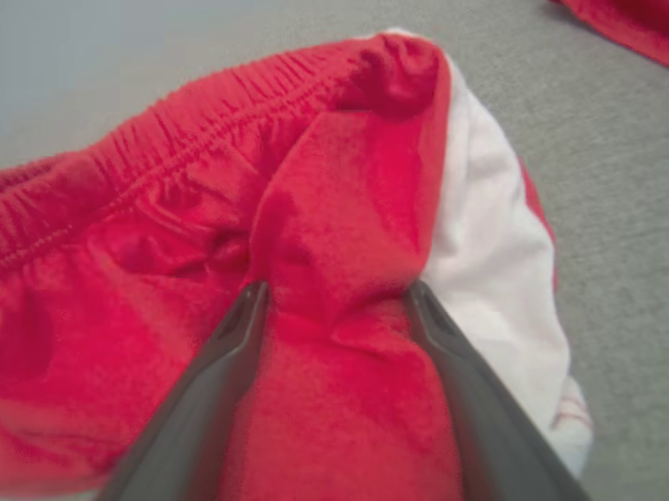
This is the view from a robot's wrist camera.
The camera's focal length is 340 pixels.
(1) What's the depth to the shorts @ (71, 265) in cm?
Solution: 8.7
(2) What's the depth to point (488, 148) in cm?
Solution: 9.2
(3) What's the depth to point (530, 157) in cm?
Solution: 12.2
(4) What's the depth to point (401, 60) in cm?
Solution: 8.7
